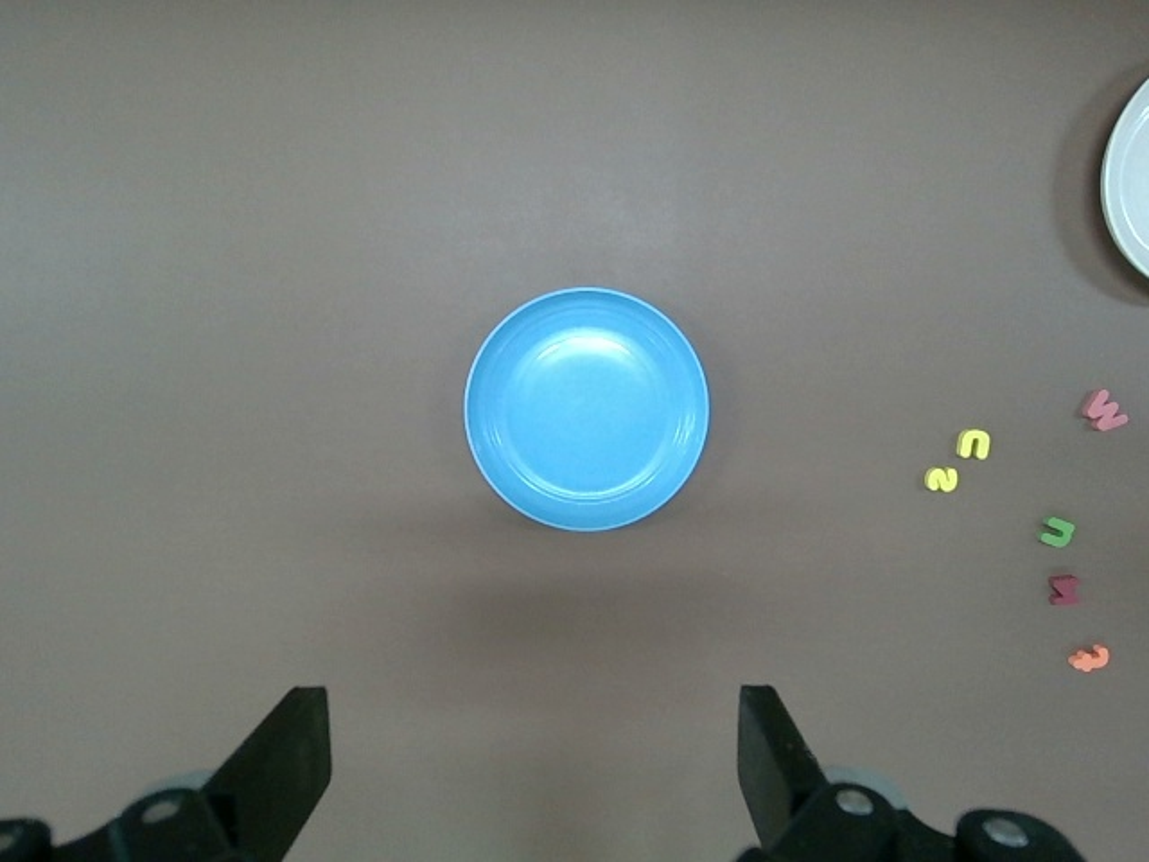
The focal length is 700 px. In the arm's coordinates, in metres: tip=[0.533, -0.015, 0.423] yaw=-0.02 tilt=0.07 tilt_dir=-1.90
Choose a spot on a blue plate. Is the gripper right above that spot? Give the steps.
Blue plate: at (584, 403)
Where the gripper would land: (579, 433)
Offset right in the image ~ 0.004 m
Offset up in the image ~ 0.025 m
Image right, in the arm's axes = (cos(yaw), sin(yaw)) = (cos(-0.02), sin(-0.02)) = (1.000, -0.020)
Image up, in the arm's axes = (-sin(yaw), cos(yaw)) = (0.020, 1.000)
Move = offset right * image right + offset up * image up = 0.004 * (1.000, -0.020) + 0.025 * (0.020, 1.000) = (0.005, 0.025) m
Target = tip + move = (0.533, -0.015) + (0.005, 0.025) = (0.538, 0.010) m
Distance to move = sqrt(0.005**2 + 0.025**2) = 0.025 m
Lined up (within 0.02 m)? 0.025 >= 0.02, so no
